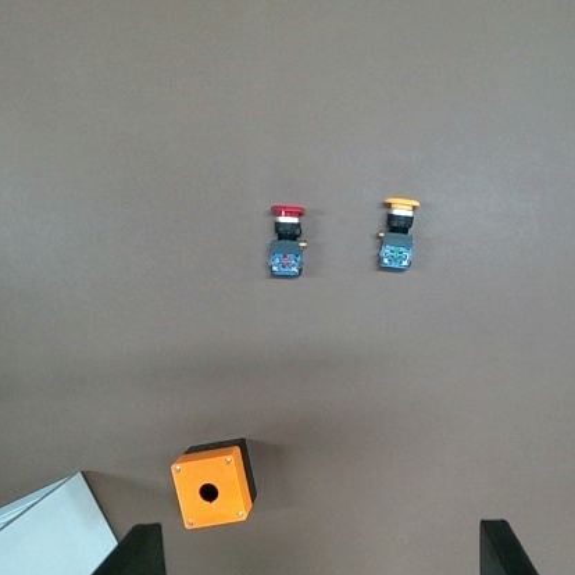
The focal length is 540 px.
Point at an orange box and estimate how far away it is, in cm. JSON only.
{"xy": [213, 479], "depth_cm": 59.6}
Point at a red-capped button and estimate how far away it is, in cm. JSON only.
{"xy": [285, 211], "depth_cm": 59.3}
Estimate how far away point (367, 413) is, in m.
0.65
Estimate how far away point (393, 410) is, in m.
0.65
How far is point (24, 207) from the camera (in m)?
0.62
